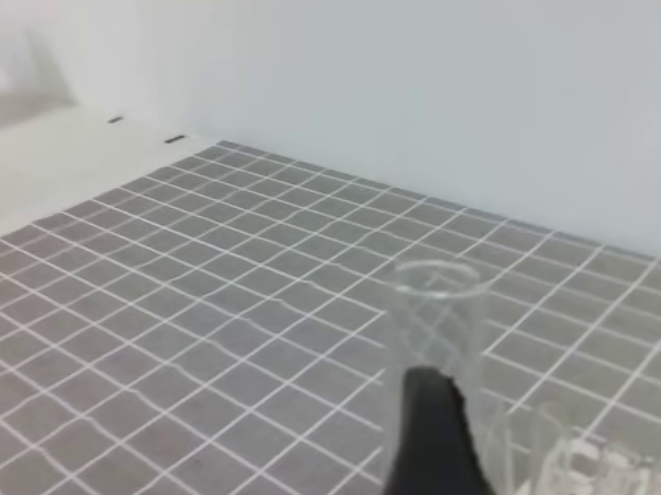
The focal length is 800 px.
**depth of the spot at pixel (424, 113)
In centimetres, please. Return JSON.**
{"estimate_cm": 82}

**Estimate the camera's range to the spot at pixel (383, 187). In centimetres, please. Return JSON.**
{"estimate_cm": 87}

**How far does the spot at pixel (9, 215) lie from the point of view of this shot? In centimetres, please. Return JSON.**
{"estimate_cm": 86}

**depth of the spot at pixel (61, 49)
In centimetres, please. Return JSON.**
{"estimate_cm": 119}

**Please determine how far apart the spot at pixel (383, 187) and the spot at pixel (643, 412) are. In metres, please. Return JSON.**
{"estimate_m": 0.41}

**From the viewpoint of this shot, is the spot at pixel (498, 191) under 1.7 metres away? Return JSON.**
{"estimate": true}

